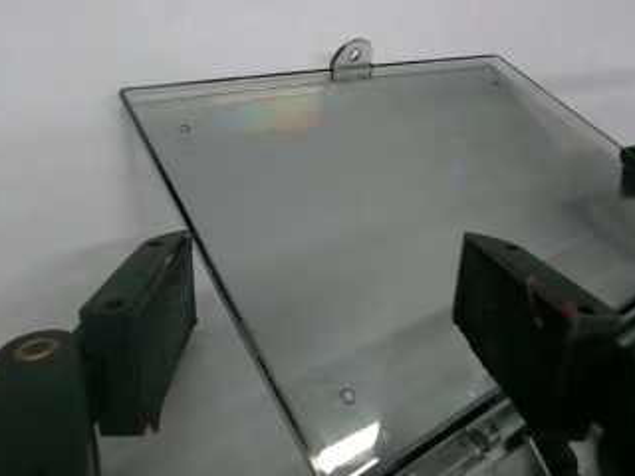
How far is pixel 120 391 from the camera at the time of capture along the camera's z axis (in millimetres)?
64

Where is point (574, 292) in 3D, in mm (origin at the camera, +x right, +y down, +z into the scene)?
(40, 9, 71)

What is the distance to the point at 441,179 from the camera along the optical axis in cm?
17.5

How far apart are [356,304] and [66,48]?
0.12 m

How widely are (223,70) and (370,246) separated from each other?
80 millimetres

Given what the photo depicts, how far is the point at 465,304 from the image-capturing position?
0.09 m

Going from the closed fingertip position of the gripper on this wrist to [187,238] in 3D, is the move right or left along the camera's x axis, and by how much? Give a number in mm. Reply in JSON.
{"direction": "left", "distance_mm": 28}

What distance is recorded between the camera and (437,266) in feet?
0.51

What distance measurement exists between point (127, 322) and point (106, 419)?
0.056 ft

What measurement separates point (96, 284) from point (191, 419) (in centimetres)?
4.2

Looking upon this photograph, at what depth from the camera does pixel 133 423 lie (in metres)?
0.07

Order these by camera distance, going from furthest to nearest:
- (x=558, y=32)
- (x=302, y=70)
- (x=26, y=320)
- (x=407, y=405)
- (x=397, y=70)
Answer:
(x=558, y=32), (x=397, y=70), (x=302, y=70), (x=407, y=405), (x=26, y=320)

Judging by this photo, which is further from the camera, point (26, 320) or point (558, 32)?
point (558, 32)

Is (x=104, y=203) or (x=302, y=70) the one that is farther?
(x=302, y=70)

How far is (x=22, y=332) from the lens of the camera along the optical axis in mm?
95

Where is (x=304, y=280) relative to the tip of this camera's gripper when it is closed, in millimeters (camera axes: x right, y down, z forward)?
(-5, 5, 18)

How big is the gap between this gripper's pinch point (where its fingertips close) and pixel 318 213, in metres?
0.03

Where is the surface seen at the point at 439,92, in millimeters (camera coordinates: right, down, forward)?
(54, -65, 196)

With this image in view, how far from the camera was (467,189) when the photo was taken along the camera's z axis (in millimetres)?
178

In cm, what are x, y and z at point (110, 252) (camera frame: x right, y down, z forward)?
(-5.5, 0.4, 11.0)

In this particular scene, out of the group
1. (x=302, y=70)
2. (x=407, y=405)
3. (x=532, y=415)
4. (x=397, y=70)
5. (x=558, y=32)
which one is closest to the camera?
(x=532, y=415)

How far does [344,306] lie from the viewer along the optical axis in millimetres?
134

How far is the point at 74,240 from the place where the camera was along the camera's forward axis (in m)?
0.11

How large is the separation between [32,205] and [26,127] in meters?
0.02

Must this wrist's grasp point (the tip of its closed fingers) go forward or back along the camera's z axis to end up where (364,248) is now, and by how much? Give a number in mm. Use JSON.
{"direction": "forward", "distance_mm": 32}

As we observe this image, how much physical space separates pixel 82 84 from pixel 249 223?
6.6cm
